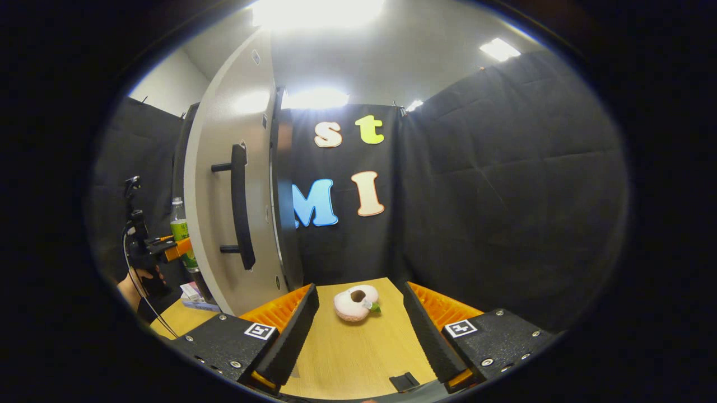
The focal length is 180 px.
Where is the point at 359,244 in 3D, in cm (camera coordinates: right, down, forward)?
(-0.1, 26.0, 102.7)

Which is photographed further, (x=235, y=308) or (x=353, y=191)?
(x=353, y=191)

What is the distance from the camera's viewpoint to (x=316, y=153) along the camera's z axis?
1039 mm

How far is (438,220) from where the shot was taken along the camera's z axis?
0.840 meters

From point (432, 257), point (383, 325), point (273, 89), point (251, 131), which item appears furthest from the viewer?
point (432, 257)

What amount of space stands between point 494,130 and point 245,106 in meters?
0.827

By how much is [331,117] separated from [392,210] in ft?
2.680

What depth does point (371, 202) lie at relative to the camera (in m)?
1.064

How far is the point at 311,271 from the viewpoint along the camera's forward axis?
3.142 feet

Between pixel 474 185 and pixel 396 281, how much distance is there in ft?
2.620

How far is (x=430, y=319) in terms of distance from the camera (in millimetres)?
83

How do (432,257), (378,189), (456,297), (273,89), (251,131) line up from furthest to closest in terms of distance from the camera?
1. (378,189)
2. (432,257)
3. (456,297)
4. (273,89)
5. (251,131)

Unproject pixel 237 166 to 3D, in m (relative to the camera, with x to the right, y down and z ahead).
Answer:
(-0.118, -0.043, 0.140)

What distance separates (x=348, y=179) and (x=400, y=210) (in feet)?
1.253

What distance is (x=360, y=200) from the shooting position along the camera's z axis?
3.465 ft

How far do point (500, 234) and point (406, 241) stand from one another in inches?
22.97

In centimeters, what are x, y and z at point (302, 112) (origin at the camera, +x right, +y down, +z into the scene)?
(-39.4, -73.5, 104.5)

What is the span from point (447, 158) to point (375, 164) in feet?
1.509

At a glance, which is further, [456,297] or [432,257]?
[432,257]

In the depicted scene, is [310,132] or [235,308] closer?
[235,308]

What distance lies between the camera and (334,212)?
3.351ft

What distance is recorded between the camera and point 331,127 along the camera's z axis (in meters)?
1.080

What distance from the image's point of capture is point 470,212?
67.1cm
